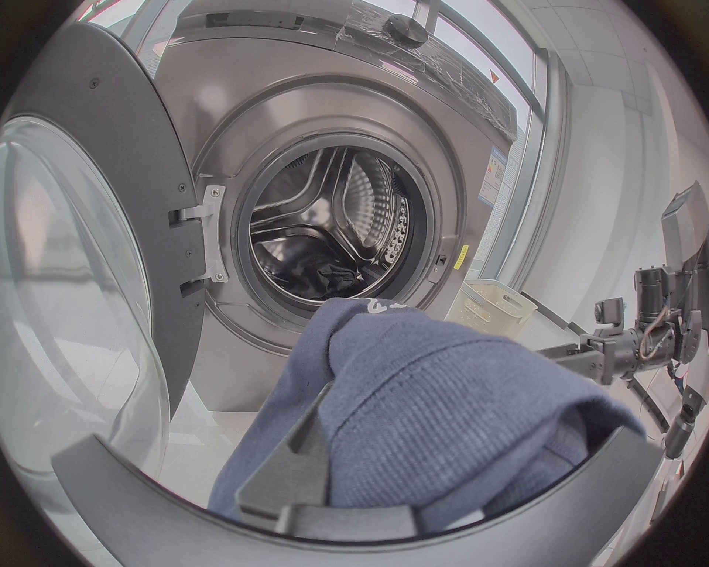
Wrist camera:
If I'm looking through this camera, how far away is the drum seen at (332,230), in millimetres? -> Depth: 538 mm.
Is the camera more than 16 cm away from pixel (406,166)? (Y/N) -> Y
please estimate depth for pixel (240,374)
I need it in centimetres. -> Approximately 32.7 cm.
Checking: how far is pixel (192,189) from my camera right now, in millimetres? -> Looks like 143 mm.
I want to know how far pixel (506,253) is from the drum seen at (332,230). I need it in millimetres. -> Straight line: 1865 mm.
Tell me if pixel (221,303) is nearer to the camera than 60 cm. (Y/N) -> Y
